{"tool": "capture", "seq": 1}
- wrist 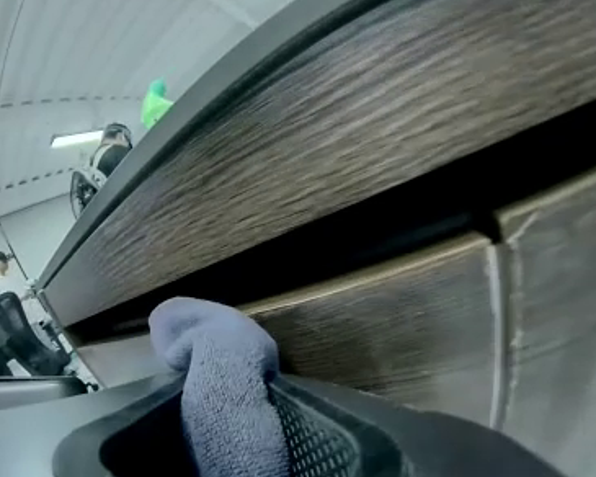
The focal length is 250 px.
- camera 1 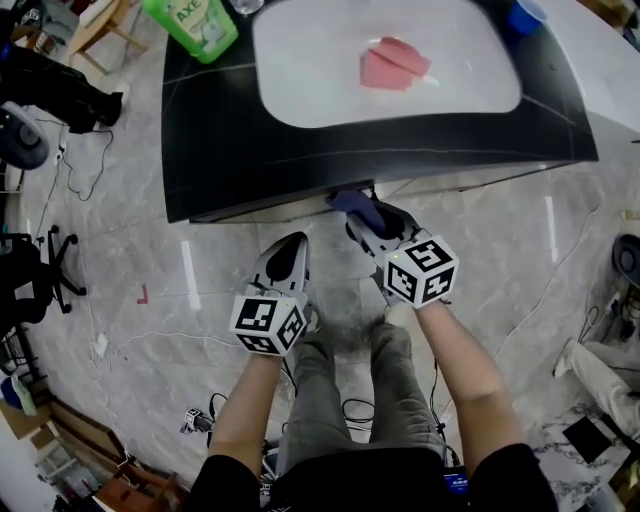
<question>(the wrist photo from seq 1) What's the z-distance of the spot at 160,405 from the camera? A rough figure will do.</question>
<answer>Roughly 6 cm</answer>
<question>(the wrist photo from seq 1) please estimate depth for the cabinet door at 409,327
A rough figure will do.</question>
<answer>Roughly 10 cm</answer>
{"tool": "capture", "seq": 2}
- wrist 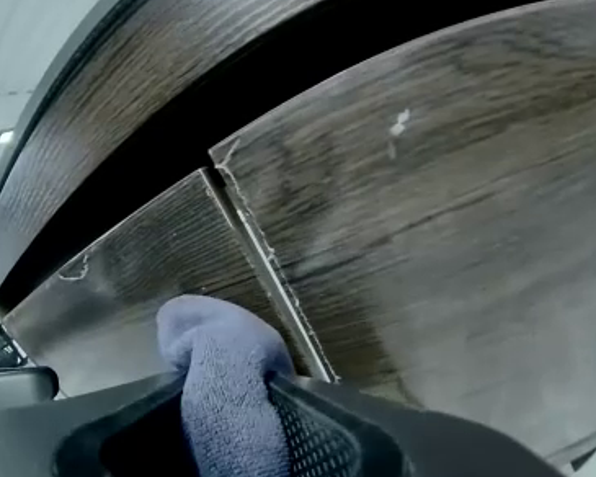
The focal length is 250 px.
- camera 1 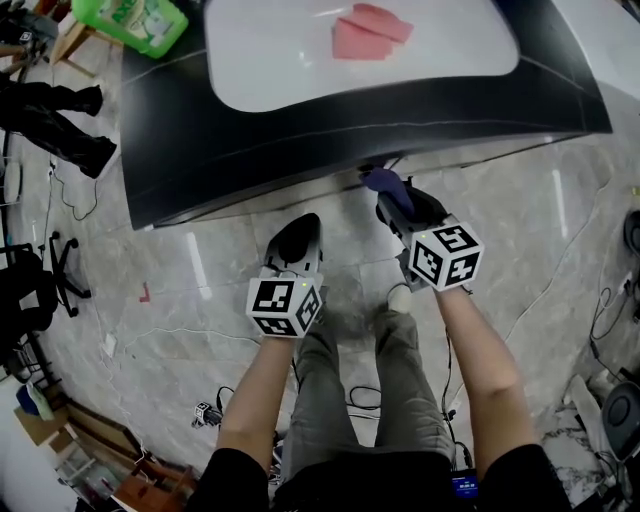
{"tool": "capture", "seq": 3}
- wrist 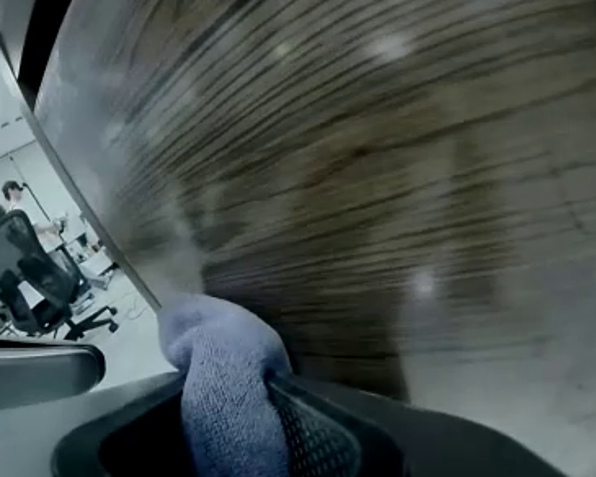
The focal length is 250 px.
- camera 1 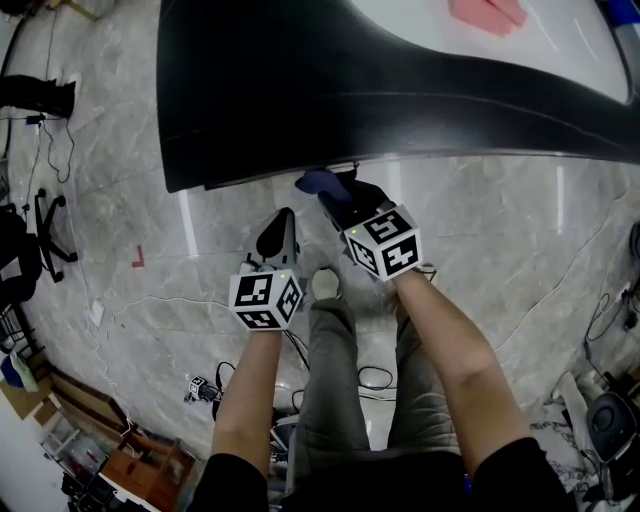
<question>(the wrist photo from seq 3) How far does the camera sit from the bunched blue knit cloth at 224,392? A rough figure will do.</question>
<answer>Roughly 7 cm</answer>
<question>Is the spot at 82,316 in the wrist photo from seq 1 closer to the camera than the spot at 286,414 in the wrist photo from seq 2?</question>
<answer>No</answer>
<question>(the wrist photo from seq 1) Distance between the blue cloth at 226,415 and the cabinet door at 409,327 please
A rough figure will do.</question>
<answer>Roughly 8 cm</answer>
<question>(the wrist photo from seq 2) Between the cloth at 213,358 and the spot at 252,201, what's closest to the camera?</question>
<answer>The cloth at 213,358</answer>
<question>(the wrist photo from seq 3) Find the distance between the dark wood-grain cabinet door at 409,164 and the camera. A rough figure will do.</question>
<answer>Roughly 6 cm</answer>
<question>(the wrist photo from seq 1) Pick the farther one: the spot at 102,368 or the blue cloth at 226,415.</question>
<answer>The spot at 102,368</answer>
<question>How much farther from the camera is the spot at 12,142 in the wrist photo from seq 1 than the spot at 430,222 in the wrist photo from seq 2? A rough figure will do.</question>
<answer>149 cm</answer>
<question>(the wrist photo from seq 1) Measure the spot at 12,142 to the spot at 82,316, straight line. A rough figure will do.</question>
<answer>Roughly 365 cm</answer>
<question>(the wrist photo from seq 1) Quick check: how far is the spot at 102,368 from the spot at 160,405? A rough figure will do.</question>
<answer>Roughly 23 cm</answer>
